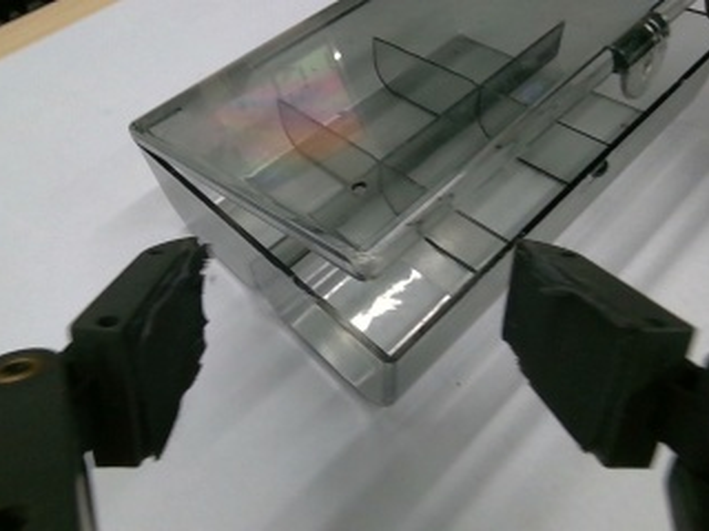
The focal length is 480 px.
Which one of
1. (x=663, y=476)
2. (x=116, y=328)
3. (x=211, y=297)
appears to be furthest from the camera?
(x=211, y=297)

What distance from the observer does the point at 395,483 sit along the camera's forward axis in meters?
0.139

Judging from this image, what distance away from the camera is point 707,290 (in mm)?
170

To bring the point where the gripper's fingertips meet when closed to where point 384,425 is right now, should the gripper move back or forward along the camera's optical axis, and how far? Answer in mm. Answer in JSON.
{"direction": "forward", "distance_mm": 37}

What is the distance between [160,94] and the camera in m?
0.255

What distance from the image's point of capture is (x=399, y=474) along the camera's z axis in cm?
14.0

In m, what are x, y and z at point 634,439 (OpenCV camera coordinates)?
(0.040, 0.025, 0.072)

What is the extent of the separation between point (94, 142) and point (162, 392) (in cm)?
20.8

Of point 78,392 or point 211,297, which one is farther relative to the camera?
point 211,297

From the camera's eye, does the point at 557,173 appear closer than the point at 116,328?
No

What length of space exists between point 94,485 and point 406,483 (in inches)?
3.72

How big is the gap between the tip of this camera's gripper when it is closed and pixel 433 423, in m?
0.063

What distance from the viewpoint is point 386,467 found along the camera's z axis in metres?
0.142

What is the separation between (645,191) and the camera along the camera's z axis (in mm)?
197

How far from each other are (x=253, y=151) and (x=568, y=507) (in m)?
0.173

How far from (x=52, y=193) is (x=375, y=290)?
0.161 metres

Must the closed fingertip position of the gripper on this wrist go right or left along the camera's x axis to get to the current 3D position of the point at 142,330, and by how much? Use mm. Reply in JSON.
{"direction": "left", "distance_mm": 33}

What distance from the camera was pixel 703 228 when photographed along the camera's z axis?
0.185 metres

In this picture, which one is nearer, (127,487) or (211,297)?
(127,487)

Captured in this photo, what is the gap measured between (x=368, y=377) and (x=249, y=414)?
1.83 inches

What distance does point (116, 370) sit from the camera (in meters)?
0.064

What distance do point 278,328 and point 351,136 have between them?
0.332ft

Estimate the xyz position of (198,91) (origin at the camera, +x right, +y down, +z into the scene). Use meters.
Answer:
(-0.057, -0.064, 0.172)

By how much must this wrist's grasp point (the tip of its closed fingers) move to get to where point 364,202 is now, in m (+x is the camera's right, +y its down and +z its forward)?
(0.002, -0.028, 0.084)

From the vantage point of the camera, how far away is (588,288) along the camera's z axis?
78 millimetres

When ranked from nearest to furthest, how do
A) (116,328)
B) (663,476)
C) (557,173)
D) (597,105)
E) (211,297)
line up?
(116,328), (663,476), (211,297), (557,173), (597,105)

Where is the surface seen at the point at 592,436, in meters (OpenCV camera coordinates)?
(0.036, 0.026, 0.075)
